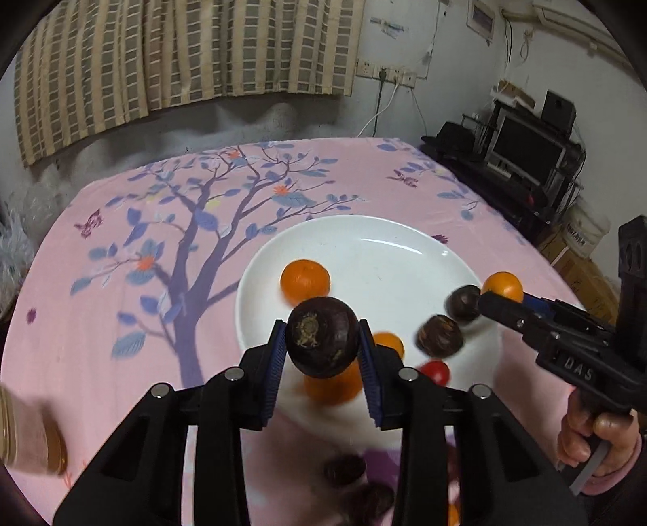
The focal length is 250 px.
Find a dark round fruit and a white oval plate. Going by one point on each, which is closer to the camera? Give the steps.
Dark round fruit: pixel (322, 333), depth ≈ 11.2 cm
White oval plate: pixel (394, 274), depth ≈ 27.6 cm
Comparison: 11.2 < 27.6
Closer to the camera: dark round fruit
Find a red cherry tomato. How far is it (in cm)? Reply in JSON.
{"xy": [436, 370], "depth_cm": 16.8}
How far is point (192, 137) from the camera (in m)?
0.80
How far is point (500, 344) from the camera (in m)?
0.18
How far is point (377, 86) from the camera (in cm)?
90.5
